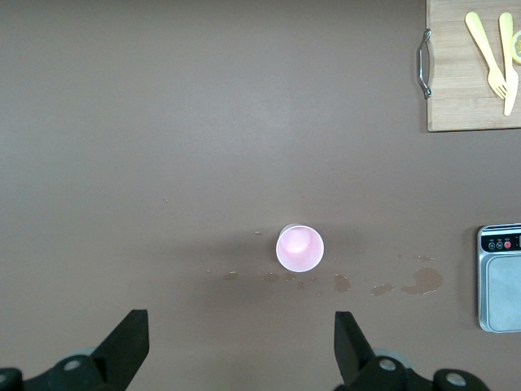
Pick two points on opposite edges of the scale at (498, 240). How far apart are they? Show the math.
Actual size ≈ 19.6 cm
Opposite edges: (499, 225), (499, 332)
Size in pixels = 332 - 225 = 107 px
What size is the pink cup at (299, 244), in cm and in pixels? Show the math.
Actual size ≈ 8.6 cm
Opposite edges: (299, 224), (299, 271)
Size in pixels = 271 - 224 = 47 px
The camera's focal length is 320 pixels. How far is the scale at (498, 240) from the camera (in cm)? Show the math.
Distance from the camera = focal length * actual size / size in pixels = 320 * 19.6 / 107 = 58.6 cm
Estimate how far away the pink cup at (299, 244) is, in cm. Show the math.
Distance from the camera = focal length * actual size / size in pixels = 320 * 8.6 / 47 = 58.6 cm
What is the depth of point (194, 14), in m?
0.547
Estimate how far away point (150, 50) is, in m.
0.551
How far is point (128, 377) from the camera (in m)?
0.127
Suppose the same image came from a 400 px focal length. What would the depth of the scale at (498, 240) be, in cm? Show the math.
Distance from the camera = focal length * actual size / size in pixels = 400 * 19.6 / 107 = 73.3 cm
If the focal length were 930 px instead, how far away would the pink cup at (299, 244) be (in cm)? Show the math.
Distance from the camera = focal length * actual size / size in pixels = 930 * 8.6 / 47 = 170.2 cm
